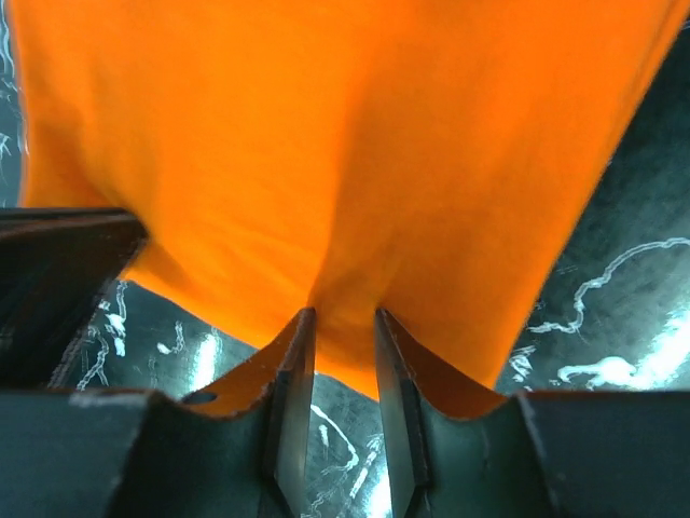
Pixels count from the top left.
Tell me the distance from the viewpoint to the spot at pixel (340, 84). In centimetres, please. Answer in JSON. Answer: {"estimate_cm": 12.0}
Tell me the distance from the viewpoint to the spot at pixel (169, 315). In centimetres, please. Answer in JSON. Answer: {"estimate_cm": 19.8}
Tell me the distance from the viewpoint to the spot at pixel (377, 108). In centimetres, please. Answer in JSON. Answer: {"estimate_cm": 11.8}
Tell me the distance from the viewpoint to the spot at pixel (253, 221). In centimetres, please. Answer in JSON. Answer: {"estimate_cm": 14.7}
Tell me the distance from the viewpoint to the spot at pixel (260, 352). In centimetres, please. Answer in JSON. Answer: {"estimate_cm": 10.3}
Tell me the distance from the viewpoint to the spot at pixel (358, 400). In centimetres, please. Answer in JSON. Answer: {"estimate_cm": 17.2}
